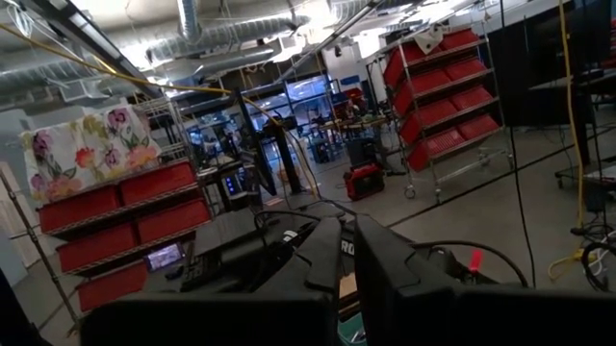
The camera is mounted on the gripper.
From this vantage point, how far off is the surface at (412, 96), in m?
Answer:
Around 3.305 meters
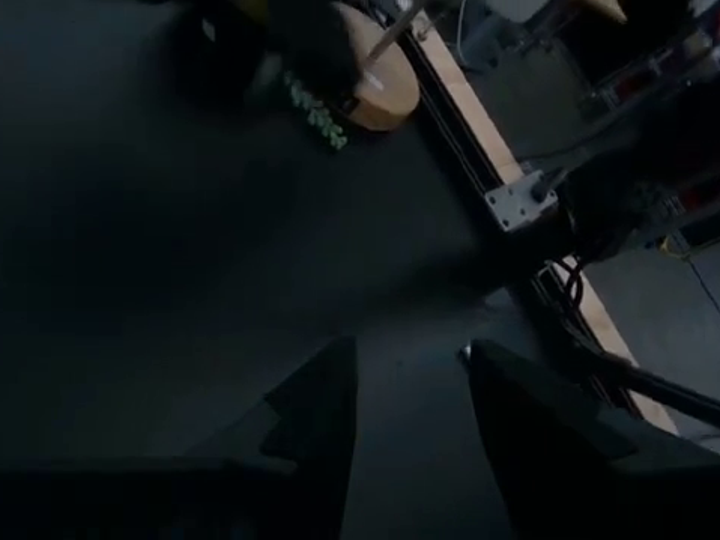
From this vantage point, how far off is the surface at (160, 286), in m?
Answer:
Around 0.311 meters
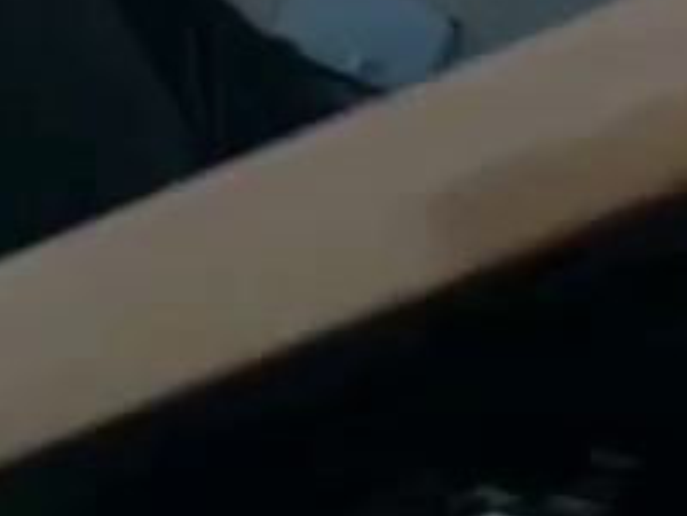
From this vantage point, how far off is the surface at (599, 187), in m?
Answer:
Around 0.109 meters
